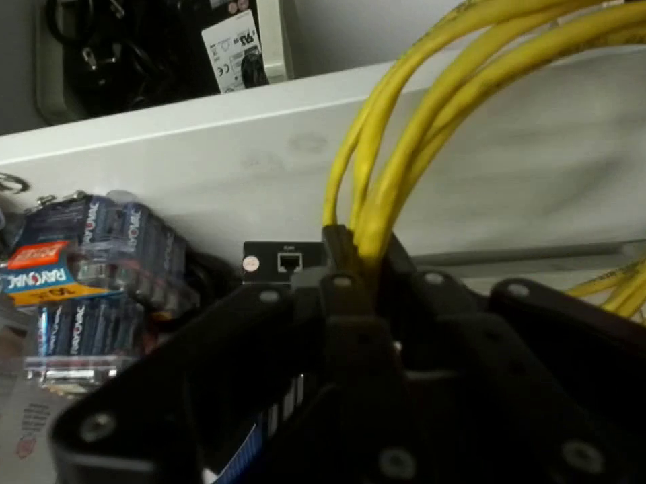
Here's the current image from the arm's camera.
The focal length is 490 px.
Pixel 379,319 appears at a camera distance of 4.1in.
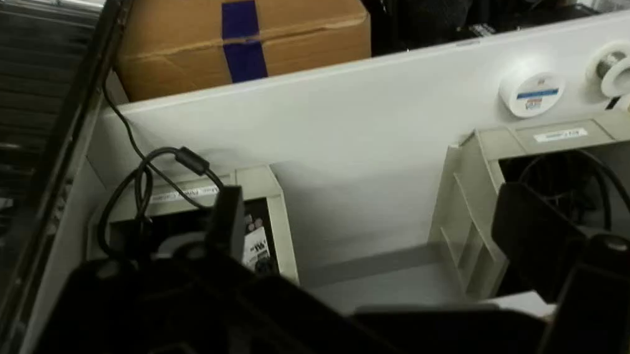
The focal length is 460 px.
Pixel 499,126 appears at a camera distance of 24.1in.
